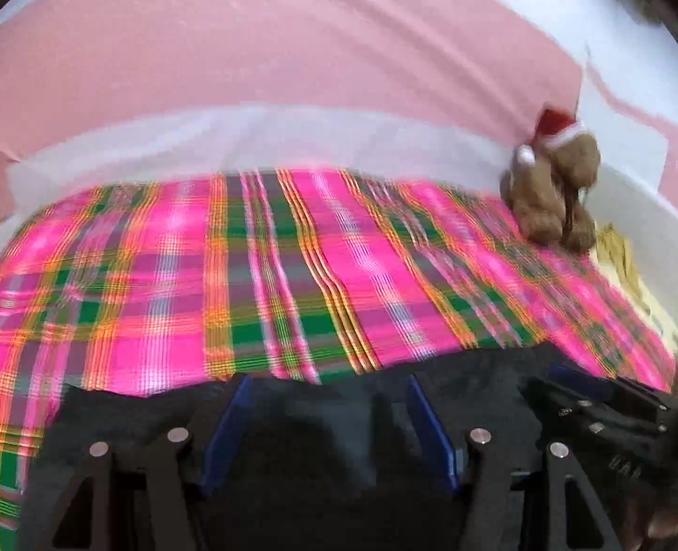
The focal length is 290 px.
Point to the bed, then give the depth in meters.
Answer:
(293, 269), 0.370 meters

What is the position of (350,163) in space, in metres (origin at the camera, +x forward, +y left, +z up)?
(0.645, -0.028, 0.261)

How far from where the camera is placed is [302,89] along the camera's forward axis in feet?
1.664

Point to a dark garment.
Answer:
(321, 420)

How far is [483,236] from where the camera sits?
0.580 metres

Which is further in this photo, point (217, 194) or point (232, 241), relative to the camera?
point (217, 194)

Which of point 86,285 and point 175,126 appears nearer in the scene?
point 86,285

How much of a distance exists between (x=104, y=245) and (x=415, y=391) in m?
0.436

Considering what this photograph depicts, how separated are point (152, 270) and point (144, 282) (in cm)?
2.1

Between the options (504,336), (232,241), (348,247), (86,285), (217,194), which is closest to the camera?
(86,285)

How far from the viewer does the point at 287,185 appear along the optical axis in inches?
21.53

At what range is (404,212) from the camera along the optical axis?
568mm

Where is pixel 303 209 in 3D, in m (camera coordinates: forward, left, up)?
(0.485, 0.059, 0.113)

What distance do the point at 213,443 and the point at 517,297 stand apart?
492 mm

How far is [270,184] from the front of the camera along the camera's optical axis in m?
0.537

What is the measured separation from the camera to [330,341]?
0.289m

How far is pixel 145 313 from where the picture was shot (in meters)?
0.263

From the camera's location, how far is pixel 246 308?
11.88 inches

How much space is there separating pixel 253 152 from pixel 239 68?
191 mm
